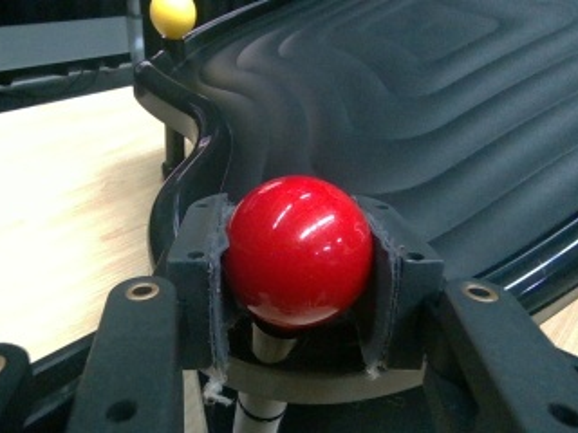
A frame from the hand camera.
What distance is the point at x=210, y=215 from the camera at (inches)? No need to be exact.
around 4 inches
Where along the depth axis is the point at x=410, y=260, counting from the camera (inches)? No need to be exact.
around 3 inches
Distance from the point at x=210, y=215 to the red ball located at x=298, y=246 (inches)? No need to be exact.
around 1 inch
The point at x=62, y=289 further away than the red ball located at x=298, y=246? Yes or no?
yes
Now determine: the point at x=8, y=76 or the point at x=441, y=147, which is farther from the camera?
the point at x=8, y=76
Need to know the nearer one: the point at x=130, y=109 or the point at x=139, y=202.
the point at x=139, y=202
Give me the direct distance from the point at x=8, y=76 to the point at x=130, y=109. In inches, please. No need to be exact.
around 72 inches
